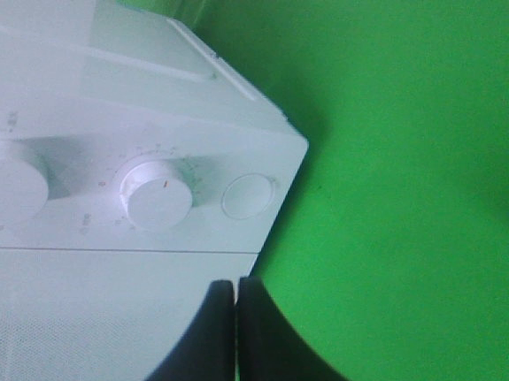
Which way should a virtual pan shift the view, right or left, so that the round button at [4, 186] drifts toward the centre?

Left.

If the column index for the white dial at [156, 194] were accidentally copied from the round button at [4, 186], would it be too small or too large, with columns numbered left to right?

Too small.

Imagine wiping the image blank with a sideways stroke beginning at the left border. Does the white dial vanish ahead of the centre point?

Yes.

